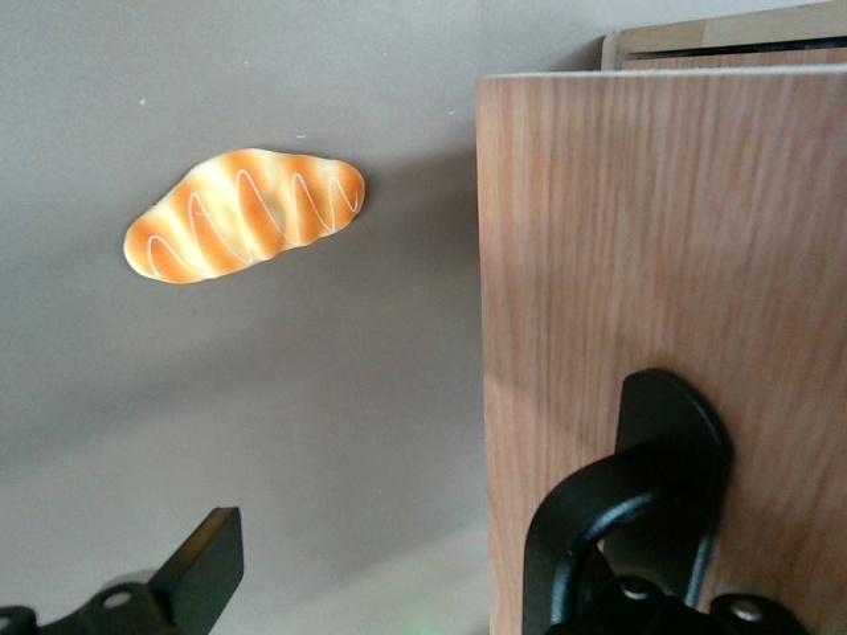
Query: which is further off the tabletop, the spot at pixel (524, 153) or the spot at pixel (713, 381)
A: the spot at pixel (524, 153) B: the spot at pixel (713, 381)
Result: B
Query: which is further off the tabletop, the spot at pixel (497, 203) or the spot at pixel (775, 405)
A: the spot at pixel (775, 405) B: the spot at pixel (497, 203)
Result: A
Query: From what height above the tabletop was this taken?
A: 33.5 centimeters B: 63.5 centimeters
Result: A
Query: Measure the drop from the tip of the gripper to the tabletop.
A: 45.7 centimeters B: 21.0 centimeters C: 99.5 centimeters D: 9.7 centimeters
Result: B
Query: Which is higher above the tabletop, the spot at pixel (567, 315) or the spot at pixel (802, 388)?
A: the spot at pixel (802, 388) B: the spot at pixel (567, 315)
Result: A
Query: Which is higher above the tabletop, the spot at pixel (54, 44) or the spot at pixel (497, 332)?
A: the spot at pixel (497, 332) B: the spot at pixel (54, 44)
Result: A
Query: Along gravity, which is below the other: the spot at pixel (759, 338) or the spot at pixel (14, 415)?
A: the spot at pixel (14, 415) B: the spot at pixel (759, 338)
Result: A
